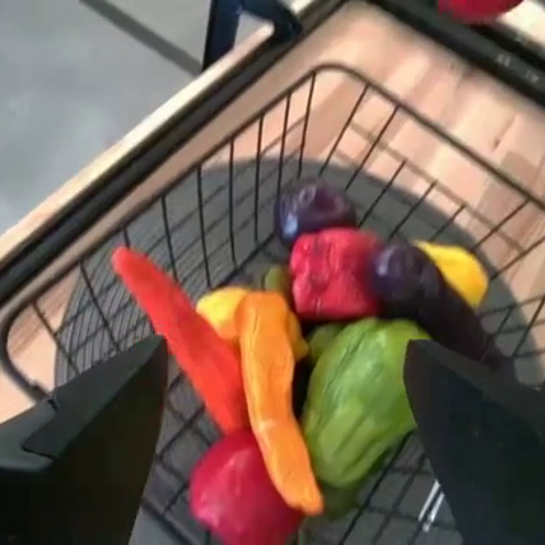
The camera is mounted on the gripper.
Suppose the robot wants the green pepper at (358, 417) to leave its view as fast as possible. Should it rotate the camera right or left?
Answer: left
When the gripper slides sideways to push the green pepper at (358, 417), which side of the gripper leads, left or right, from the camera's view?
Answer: right
